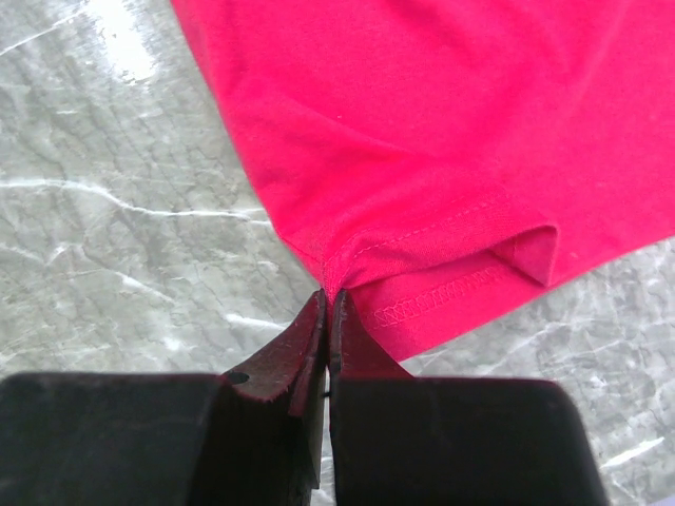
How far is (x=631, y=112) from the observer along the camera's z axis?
167mm

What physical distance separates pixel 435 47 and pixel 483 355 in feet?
0.436

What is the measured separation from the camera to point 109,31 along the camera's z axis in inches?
5.66

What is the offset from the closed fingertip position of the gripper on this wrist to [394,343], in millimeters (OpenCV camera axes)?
(25, 19, 20)

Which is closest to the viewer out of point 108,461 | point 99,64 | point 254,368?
point 108,461

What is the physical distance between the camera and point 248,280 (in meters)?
0.171

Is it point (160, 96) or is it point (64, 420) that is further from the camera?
point (160, 96)

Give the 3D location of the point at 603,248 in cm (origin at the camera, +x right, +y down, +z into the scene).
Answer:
(11.1, -0.1, 17.7)

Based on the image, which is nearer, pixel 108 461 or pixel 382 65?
pixel 108 461

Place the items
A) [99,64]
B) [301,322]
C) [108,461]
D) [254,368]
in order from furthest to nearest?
[99,64] > [301,322] > [254,368] > [108,461]

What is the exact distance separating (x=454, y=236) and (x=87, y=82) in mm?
145

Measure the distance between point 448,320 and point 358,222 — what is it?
0.056 metres

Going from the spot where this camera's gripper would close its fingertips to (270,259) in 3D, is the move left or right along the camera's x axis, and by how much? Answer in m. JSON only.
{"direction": "left", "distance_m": 0.026}

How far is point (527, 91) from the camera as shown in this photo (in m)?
0.158

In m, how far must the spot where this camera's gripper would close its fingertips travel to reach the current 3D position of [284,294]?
0.032

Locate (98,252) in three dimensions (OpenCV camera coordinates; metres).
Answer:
(-0.098, 0.001, 0.162)

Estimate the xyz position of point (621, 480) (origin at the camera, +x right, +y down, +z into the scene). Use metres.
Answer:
(0.146, 0.122, 0.218)

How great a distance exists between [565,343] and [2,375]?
0.248m

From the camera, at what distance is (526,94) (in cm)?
15.8

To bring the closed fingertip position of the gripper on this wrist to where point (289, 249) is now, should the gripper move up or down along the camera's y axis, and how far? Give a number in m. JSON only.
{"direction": "up", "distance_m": 0.019}

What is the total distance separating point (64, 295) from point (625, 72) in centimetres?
24.2

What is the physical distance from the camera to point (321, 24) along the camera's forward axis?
146 mm

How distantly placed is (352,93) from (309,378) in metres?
0.113

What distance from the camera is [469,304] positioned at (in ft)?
0.562

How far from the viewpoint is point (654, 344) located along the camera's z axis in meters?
0.198

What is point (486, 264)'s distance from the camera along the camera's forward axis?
173 mm

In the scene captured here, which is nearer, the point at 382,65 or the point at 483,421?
the point at 483,421
